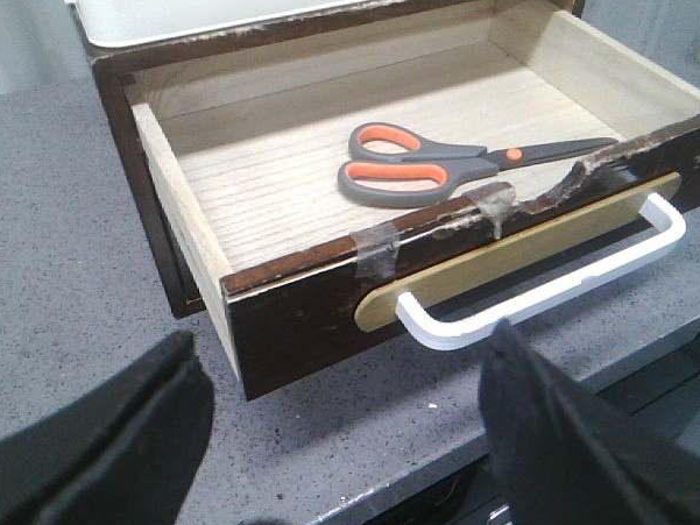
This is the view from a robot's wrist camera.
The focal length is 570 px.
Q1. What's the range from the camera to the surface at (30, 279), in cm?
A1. About 46.9 cm

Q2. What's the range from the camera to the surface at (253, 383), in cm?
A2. About 26.0 cm

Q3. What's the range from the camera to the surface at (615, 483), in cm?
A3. About 7.1 cm

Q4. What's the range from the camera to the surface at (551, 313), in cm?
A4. About 43.5 cm

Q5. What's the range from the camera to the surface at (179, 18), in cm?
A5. About 30.1 cm

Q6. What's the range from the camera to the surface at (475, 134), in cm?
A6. About 39.5 cm

